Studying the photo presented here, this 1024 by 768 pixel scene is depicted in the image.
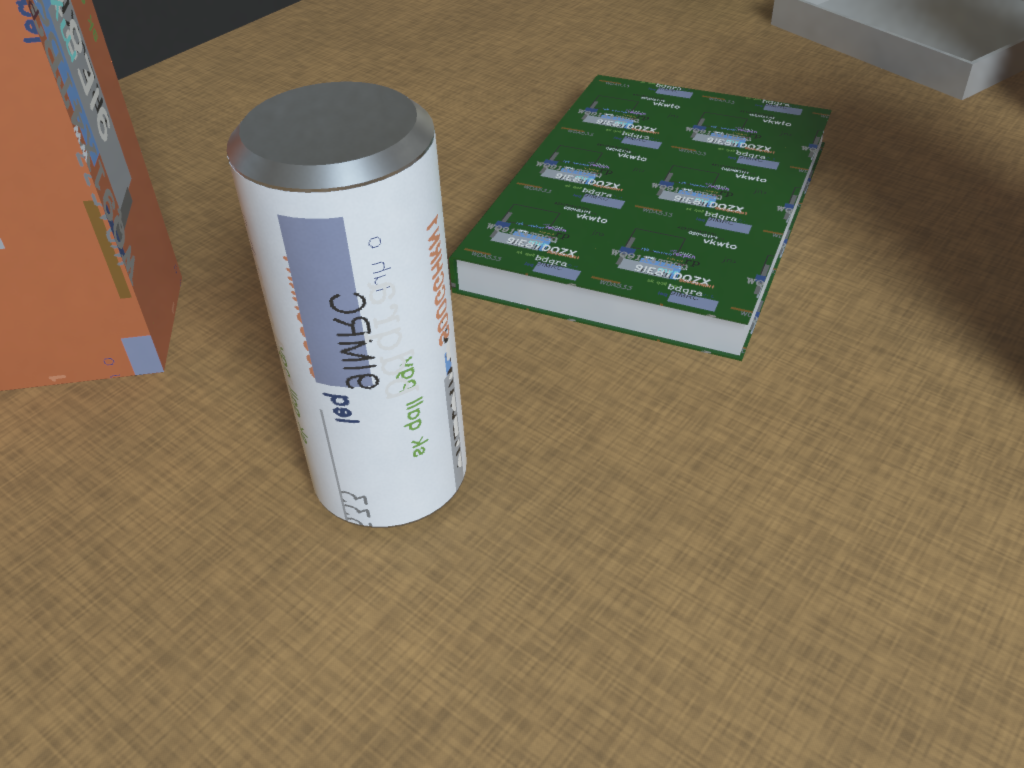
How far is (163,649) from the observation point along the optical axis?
0.29 metres

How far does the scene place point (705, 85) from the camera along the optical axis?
0.55m

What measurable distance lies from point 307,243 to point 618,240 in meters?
0.19

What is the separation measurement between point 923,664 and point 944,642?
1.1cm

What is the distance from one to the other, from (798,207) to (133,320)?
29.6 cm

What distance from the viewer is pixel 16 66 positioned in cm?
29.3

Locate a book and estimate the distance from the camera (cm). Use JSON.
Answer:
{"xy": [650, 214], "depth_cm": 41.7}

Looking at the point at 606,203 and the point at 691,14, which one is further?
the point at 691,14

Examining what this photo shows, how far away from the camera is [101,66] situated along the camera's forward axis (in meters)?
0.34

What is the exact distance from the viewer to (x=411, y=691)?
10.76 inches

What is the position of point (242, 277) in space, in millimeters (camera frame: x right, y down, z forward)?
(-119, -47, 425)

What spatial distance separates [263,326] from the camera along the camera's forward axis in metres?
0.40

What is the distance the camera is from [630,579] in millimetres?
299

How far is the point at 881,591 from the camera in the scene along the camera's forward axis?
293 millimetres

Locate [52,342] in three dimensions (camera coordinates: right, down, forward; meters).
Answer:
(-0.173, -0.016, 0.362)

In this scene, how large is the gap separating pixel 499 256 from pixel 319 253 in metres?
0.17

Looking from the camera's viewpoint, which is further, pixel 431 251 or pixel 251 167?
pixel 431 251
